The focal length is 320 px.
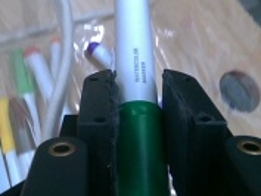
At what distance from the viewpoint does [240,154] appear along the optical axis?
7.2 cm

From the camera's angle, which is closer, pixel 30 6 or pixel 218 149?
pixel 218 149

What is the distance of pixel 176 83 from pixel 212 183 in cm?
3.1

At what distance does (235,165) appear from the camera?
6.9 centimetres

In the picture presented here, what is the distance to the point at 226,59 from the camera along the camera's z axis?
36.7 centimetres

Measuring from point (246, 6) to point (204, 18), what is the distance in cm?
6.8

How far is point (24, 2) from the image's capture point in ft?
1.05

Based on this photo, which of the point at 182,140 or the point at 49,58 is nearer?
the point at 182,140

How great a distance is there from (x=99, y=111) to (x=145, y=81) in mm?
33

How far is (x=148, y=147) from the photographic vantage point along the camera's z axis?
92 millimetres

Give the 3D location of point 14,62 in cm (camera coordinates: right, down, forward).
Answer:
(-11.0, -3.3, 29.4)

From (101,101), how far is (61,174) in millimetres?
29

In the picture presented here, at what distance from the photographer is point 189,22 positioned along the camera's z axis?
1.217 ft

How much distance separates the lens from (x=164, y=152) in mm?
95

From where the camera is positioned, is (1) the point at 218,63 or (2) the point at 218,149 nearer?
(2) the point at 218,149

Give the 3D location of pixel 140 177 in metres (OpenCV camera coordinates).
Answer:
(0.003, 0.021, 0.087)

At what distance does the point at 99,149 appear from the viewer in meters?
0.08
